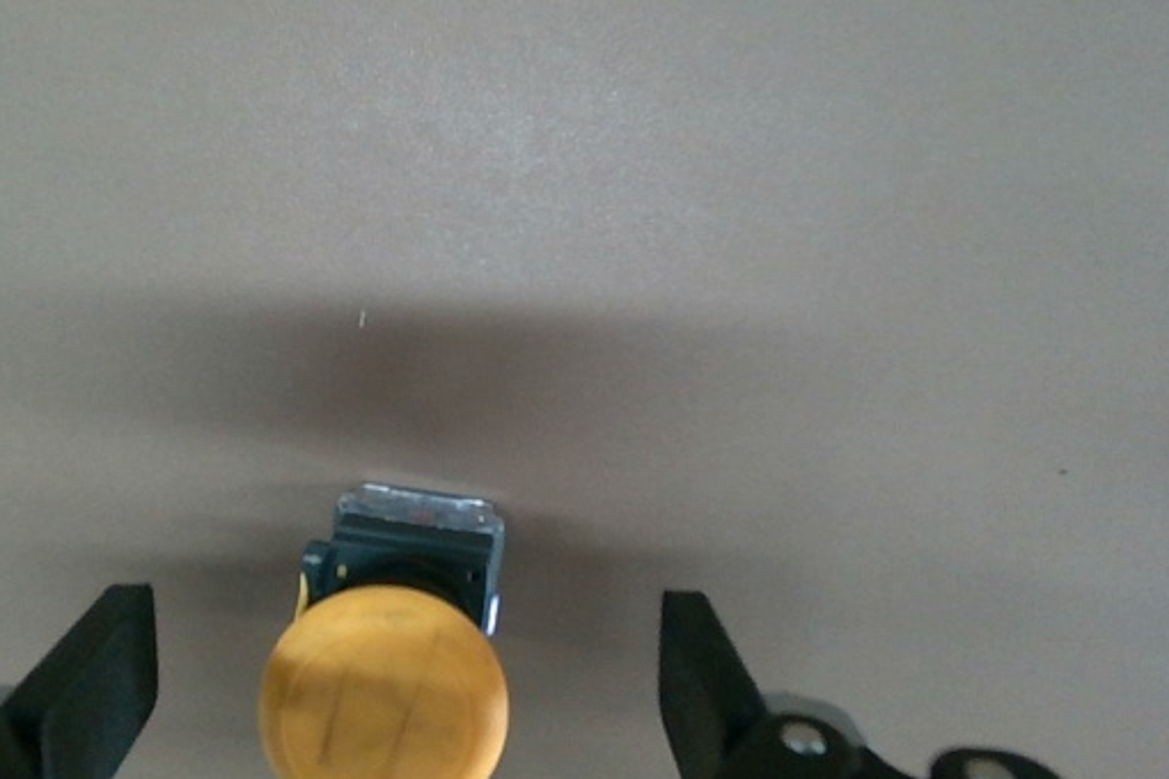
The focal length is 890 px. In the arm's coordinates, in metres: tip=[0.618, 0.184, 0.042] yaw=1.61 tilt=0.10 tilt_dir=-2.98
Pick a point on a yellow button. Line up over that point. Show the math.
Yellow button: pixel (383, 704)
Spot straight below the gripper: (417, 615)
Offset right in the image ≈ -0.002 m
Offset up in the image ≈ -0.001 m
Image right, in the arm's axes = (cos(yaw), sin(yaw)) = (cos(1.61), sin(1.61)) = (-0.039, 0.999)
Image up, in the arm's axes = (-sin(yaw), cos(yaw)) = (-0.999, -0.039)
Move = offset right × image right + offset up × image up = -0.002 × (-0.039, 0.999) + (-0.001) × (-0.999, -0.039) = (0.001, -0.002) m
Goal = tip + move = (0.618, 0.184) + (0.001, -0.002) = (0.619, 0.182) m
Distance to move = √(0.001² + (-0.002)²) = 0.002 m
Lined up to begin with (within 0.02 m)? 0.002 < 0.02, so yes
